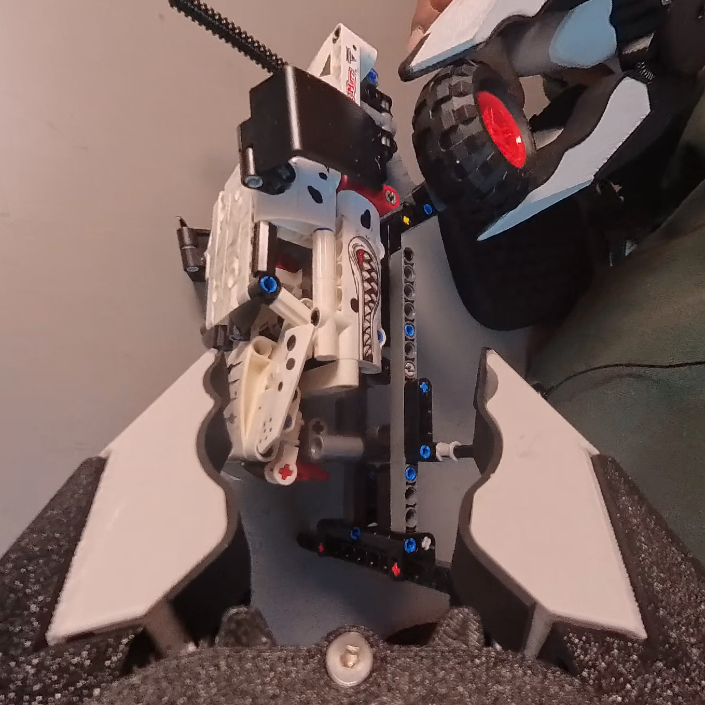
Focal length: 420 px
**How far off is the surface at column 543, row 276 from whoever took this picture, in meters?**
Estimated at 0.331 meters.

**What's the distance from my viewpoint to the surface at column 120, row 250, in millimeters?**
180 millimeters.

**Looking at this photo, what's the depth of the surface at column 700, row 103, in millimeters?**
Roughly 338 millimeters.

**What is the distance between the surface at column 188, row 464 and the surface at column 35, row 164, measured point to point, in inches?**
I get 6.0 inches.

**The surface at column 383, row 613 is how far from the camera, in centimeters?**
That's 21.4 centimeters.

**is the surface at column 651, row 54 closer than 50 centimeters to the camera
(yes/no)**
Yes

